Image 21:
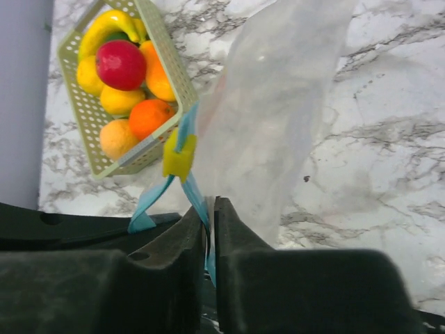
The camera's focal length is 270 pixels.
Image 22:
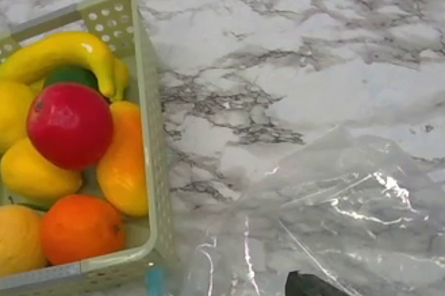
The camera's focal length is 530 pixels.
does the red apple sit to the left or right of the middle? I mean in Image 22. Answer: left
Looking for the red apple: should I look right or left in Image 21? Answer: left
